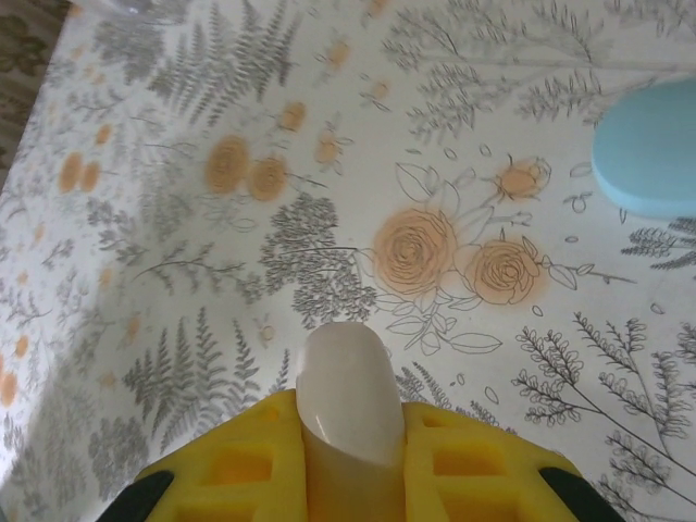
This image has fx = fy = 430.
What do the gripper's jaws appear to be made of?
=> Plastic, by the look of it
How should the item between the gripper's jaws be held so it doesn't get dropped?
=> Keep a steady, gentle squeeze from both sides, since its smooth surface could slip.
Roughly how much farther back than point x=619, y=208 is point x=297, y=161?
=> About 8.9 centimeters
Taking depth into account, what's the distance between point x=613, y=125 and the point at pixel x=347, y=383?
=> About 12.5 centimeters
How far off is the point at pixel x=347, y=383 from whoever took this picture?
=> About 7.7 centimeters
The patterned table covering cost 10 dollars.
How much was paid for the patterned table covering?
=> It cost 10 dollars.
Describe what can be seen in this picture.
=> A yellow gripper holds a glossy white rounded object over a flower-patterned table covering, with a light blue rounded object off to the right.
